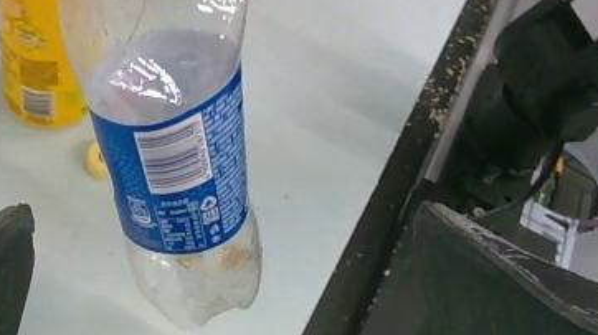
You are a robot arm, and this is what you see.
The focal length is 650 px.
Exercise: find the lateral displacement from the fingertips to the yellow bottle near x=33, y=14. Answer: Close to 11.6 cm left.
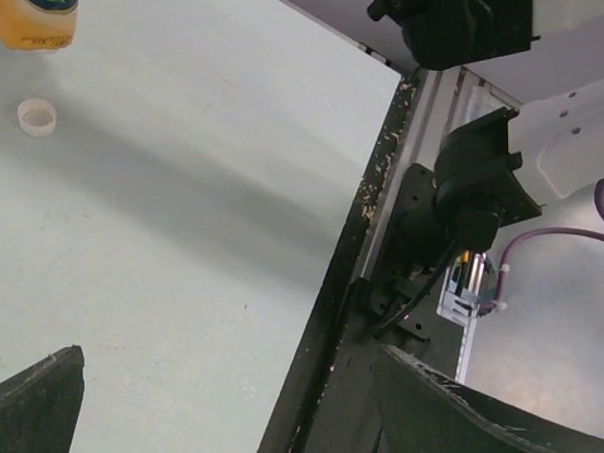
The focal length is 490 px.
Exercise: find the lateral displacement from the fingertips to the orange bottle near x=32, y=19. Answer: Close to 15.0 cm left.
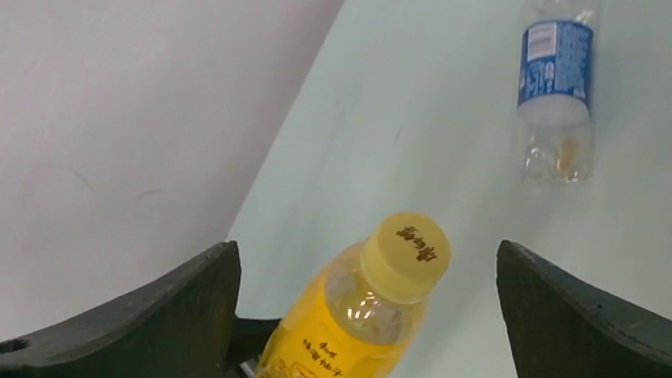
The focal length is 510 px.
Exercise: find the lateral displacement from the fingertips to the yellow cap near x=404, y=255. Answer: Close to 1.4 cm right.
